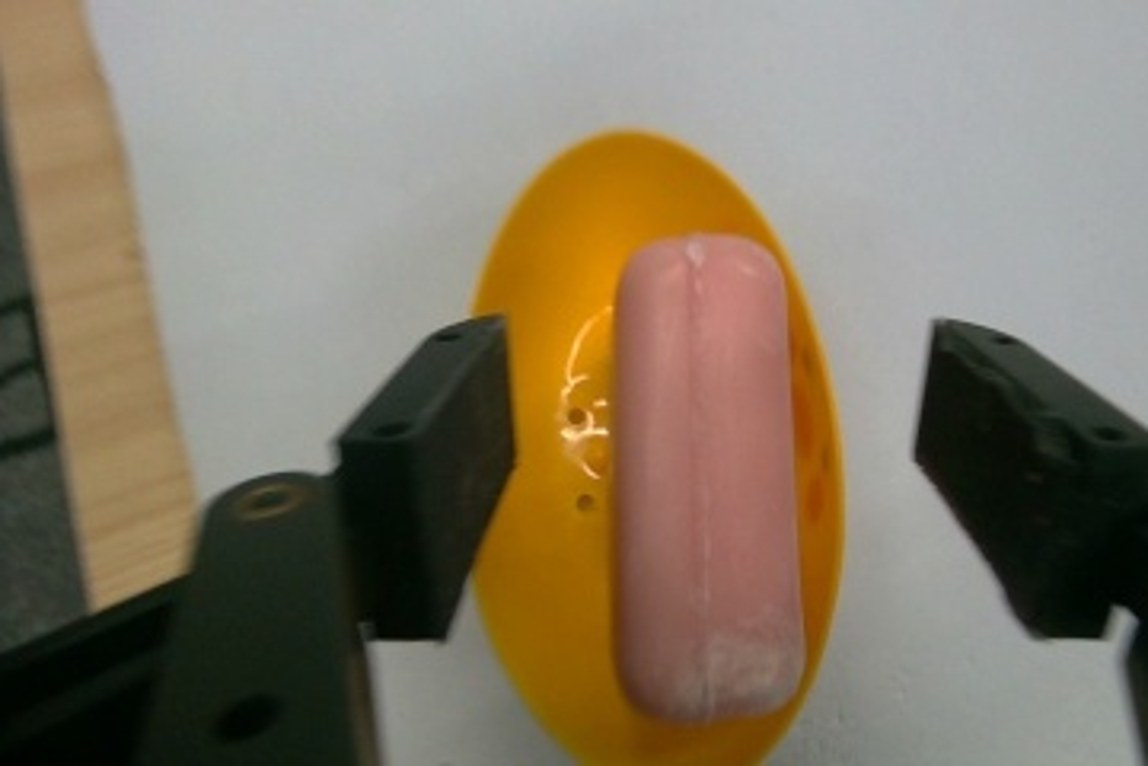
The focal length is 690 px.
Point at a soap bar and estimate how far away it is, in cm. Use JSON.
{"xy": [703, 432], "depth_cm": 11.4}
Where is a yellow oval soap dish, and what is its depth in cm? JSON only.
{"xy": [629, 193], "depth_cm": 15.3}
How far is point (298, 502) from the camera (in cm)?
7.1
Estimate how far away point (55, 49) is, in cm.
21.3
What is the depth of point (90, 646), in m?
0.064
